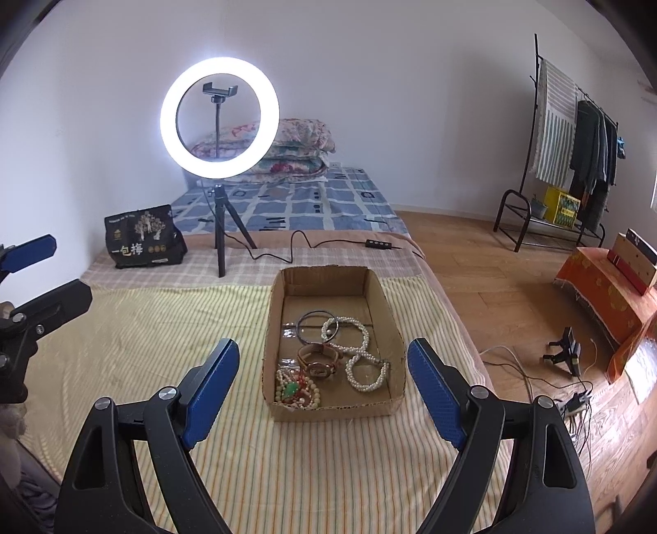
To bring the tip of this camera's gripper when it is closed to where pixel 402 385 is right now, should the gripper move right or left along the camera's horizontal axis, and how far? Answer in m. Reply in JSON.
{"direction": "right", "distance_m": 0.094}

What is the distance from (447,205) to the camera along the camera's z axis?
1785 mm

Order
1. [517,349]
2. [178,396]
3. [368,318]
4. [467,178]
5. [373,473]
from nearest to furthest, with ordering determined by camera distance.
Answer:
[178,396] → [373,473] → [368,318] → [517,349] → [467,178]

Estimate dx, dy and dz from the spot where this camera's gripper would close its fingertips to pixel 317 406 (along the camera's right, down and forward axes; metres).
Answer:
(-0.008, 0.134, 0.165)

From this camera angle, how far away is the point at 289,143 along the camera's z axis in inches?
42.61

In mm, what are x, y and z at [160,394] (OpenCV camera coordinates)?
(-57, 42, 67)

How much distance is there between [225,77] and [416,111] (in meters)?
1.515

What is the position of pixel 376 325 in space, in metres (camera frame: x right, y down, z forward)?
(0.088, 0.085, 0.405)

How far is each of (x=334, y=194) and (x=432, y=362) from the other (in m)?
1.060

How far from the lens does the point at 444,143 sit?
151.0 cm

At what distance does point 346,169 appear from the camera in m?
1.552

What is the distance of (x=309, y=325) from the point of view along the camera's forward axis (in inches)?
16.22

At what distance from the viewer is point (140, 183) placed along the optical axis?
773mm

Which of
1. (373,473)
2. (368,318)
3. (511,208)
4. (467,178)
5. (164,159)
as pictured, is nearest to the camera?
(373,473)

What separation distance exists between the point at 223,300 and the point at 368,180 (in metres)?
1.129

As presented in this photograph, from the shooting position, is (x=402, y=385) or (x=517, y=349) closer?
(x=402, y=385)

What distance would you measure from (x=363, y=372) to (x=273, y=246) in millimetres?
415

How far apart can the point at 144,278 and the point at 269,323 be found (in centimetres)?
40.6

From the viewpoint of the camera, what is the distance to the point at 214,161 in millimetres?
453

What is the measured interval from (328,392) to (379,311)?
0.511 ft

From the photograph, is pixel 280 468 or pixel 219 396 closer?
pixel 219 396

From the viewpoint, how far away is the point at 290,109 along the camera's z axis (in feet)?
4.578

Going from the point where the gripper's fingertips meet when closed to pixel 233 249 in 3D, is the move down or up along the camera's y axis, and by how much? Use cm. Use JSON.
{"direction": "up", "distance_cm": 9.9}

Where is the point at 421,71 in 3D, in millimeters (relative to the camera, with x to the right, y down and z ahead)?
(661, -1360, 1206)

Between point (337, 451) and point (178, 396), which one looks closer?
point (178, 396)

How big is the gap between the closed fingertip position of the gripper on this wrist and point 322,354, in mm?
252

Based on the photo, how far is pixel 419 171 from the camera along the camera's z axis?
64.80 inches
